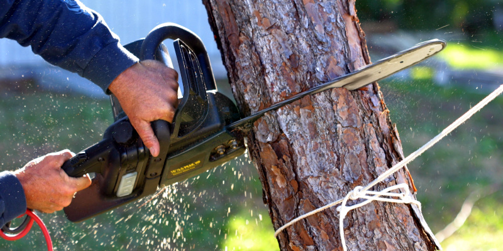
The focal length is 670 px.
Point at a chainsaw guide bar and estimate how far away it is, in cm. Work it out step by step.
Position in the image: (358, 76)
Edges: (230, 127), (445, 42)
Size in the image = √((445 - 230)² + (127 - 42)²) = 231 px
Physical size ≈ 37.3 cm
Depth = focal length · physical size / size in the image = 670 · 37.3 / 231 = 108.2 cm
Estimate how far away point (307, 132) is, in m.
1.101
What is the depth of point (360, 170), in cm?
108.1
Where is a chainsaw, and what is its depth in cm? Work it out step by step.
Position in the image: (190, 127)
Edges: (68, 174), (442, 42)
Size in the image = √((442 - 68)² + (174 - 42)²) = 397 px
Physical size ≈ 72.2 cm
Depth = focal length · physical size / size in the image = 670 · 72.2 / 397 = 121.8 cm
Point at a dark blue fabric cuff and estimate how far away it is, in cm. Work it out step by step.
Position in the image: (109, 65)
Edges: (89, 80), (128, 51)
Size in the image = √((128 - 89)² + (80 - 51)²) = 49 px
Physical size ≈ 8.5 cm
Depth = focal length · physical size / size in the image = 670 · 8.5 / 49 = 116.2 cm
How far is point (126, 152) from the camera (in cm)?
121.8
